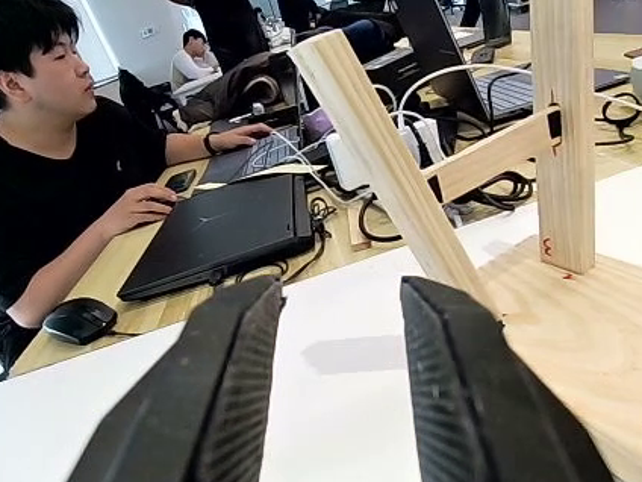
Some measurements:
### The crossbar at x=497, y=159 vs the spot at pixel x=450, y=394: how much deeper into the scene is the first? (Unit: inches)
9.2 in

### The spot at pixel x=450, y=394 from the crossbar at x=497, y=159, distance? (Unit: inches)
10.4 in

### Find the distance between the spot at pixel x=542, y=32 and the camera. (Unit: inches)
11.1 in

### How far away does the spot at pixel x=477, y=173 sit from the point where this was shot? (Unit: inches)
11.6 in

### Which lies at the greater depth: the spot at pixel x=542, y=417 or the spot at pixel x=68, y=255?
the spot at pixel x=68, y=255

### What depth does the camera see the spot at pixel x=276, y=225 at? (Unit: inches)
24.9 in

